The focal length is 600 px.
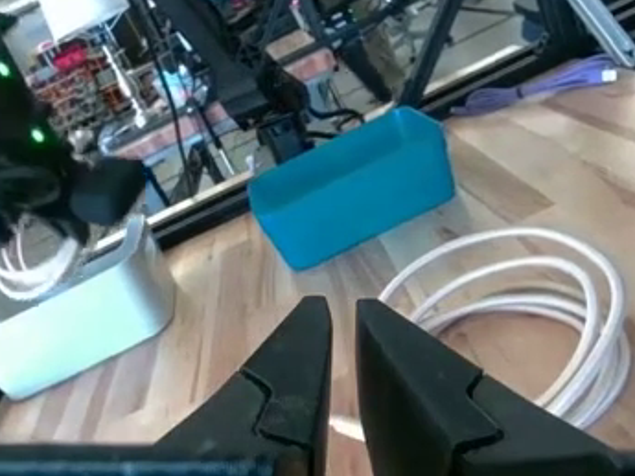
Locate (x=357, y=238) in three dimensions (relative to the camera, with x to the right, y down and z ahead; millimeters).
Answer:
(37, 0, 558)

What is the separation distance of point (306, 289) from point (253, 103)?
274 mm

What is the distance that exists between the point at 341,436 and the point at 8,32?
1.212 ft

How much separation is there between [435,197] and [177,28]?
335 millimetres

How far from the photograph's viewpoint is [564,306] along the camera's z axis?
0.357 meters

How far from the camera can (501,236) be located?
0.438m

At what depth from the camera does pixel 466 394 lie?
0.230 ft

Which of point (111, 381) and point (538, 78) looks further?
point (538, 78)

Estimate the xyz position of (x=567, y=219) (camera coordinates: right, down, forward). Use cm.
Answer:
(18.5, -1.4, 44.8)

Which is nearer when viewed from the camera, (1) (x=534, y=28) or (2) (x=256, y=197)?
(2) (x=256, y=197)

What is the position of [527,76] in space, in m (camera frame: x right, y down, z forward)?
(0.255, -0.198, 0.733)

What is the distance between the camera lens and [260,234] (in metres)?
0.691

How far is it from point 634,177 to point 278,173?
13.24 inches

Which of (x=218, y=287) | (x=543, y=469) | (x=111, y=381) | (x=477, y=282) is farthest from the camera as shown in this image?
(x=218, y=287)

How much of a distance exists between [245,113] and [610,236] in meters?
0.438

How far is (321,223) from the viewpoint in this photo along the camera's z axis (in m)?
0.542

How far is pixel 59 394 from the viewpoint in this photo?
0.556 metres

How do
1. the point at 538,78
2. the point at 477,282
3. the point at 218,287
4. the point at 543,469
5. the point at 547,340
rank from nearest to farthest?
the point at 543,469, the point at 547,340, the point at 477,282, the point at 218,287, the point at 538,78

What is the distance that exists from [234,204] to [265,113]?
13.7 cm

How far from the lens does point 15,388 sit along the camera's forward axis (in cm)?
55.9

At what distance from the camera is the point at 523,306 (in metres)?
0.379

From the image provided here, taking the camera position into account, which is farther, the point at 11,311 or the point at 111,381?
the point at 11,311

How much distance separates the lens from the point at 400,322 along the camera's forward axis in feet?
0.308
